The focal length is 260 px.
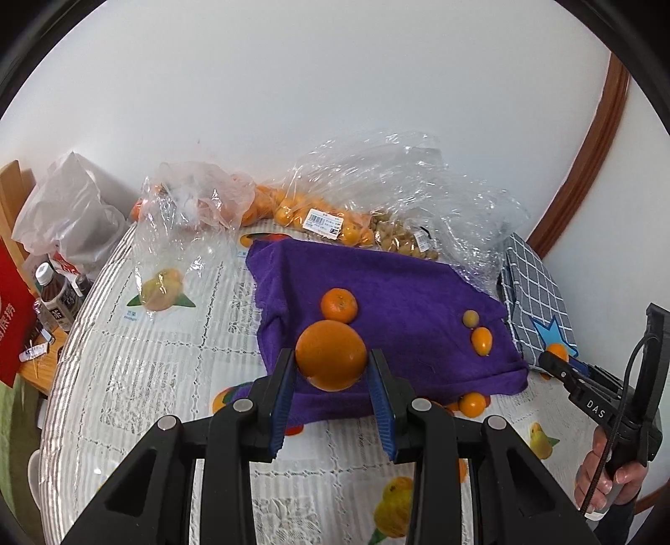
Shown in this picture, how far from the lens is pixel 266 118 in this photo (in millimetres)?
353

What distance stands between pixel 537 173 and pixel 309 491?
0.765 meters

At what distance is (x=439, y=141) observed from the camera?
0.406m

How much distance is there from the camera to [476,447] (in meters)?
0.061

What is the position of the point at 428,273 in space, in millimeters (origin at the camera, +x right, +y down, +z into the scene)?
(154, -27, 387)

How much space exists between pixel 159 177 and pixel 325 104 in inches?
11.22

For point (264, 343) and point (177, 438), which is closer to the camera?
point (177, 438)

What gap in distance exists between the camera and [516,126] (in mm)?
361

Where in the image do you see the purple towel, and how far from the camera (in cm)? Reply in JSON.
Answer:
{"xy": [398, 289], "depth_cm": 36.5}

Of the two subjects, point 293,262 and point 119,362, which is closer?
point 119,362

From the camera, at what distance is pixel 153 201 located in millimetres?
265

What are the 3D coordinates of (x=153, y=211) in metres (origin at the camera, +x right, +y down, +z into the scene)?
(-0.225, -0.100, 0.259)

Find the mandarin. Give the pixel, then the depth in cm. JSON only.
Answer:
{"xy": [339, 305], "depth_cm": 27.7}

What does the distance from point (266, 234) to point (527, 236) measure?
728 millimetres

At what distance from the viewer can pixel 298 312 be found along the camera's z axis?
29.0cm

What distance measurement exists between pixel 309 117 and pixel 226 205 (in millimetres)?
208

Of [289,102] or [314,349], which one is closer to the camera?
[314,349]

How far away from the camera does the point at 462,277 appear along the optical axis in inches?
15.15

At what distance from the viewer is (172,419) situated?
0.065m
